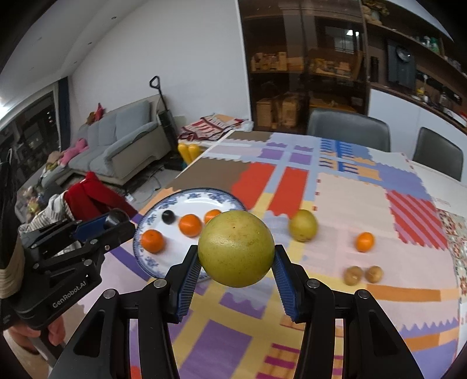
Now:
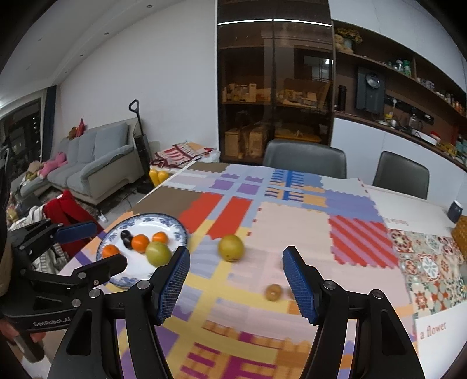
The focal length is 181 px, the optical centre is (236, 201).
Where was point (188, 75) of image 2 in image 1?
[210, 47]
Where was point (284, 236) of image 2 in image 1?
[349, 211]
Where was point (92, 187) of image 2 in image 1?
[117, 167]
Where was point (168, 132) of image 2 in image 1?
[194, 106]
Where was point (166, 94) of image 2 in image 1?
[188, 68]
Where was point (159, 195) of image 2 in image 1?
[201, 167]
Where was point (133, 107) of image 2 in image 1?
[154, 83]
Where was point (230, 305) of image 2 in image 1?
hidden
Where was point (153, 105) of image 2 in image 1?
[176, 80]
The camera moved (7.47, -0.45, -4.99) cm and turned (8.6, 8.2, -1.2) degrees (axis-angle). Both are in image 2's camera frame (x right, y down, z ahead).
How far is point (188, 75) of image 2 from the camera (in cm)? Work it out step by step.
Same point in image 1: (210, 47)
Lens distortion: too large to triangulate
Depth: about 139.8 cm
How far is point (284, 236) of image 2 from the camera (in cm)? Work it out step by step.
Same point in image 1: (349, 211)
Lens distortion: too large to triangulate
Depth: about 37.6 cm
